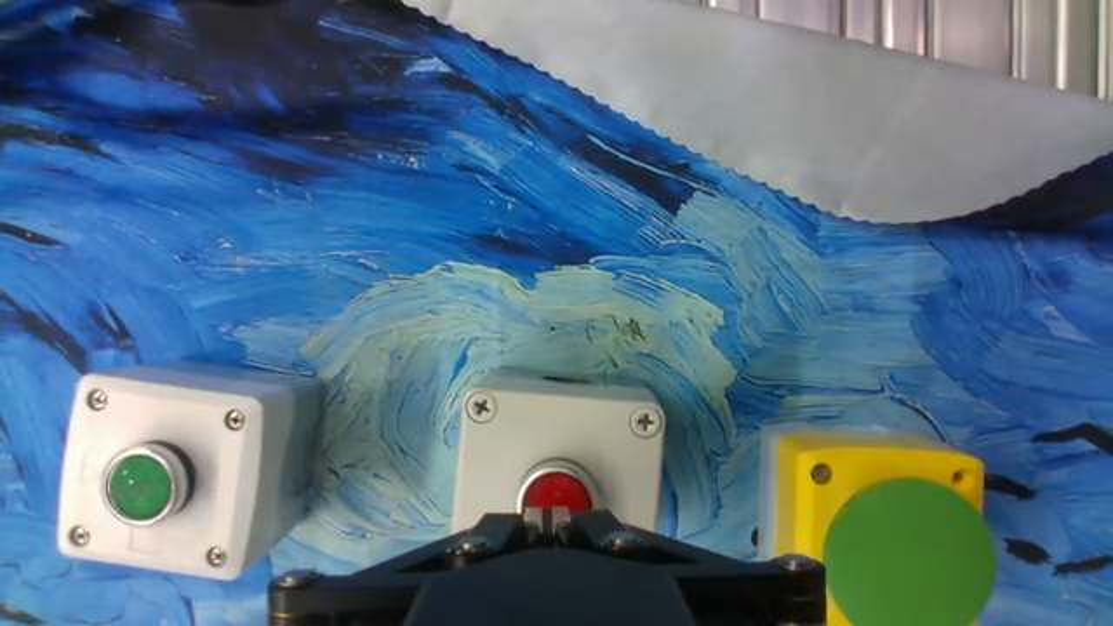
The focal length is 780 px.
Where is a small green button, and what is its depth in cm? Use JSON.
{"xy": [910, 555], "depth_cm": 28.0}
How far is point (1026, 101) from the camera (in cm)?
34.8
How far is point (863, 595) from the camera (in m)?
0.280
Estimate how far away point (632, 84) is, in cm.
35.7
